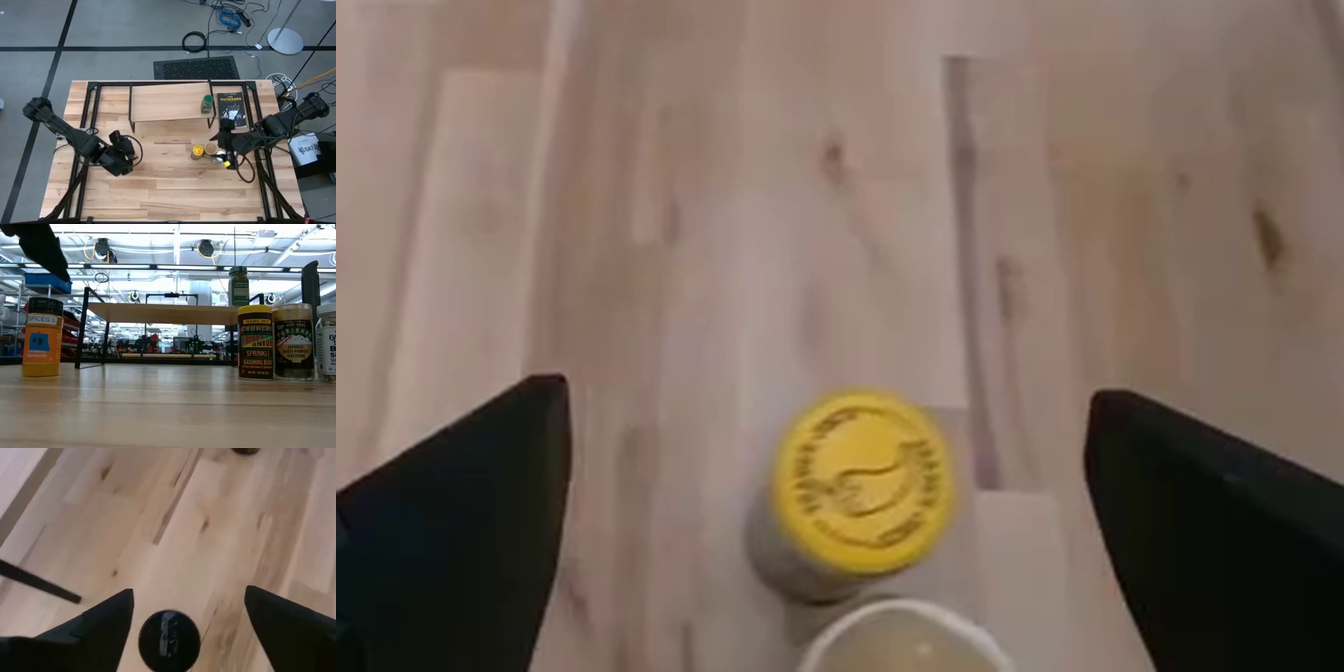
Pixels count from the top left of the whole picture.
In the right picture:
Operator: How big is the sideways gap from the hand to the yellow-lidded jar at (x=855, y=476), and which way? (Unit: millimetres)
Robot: 18 mm right.
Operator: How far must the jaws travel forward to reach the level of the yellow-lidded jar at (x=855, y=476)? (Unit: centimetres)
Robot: Roughly 12.6 cm.
